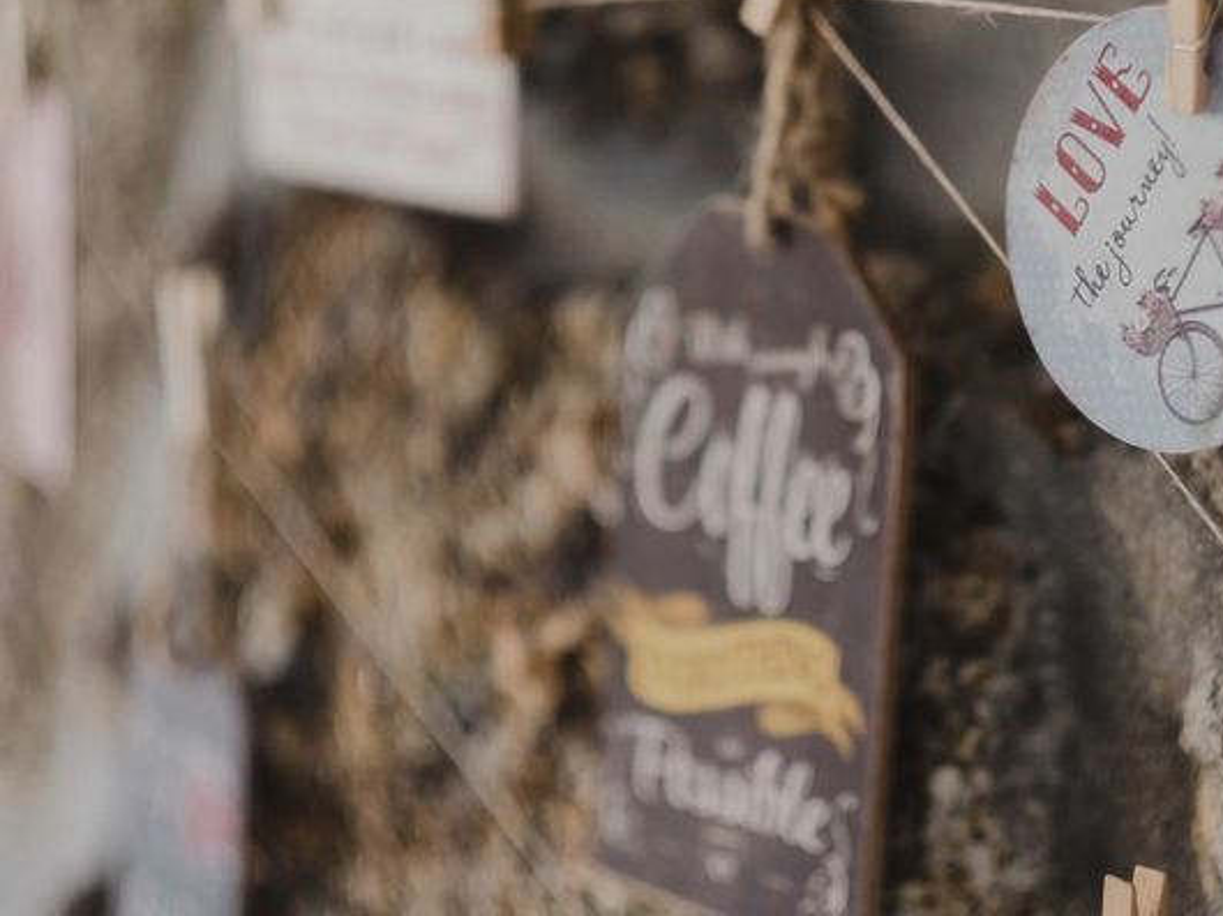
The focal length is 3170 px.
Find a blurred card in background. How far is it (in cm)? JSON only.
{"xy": [381, 91], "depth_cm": 95.6}
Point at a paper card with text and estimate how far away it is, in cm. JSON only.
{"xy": [1168, 236], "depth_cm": 72.5}
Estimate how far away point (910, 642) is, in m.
0.810
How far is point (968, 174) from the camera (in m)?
0.781
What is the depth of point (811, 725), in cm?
82.3
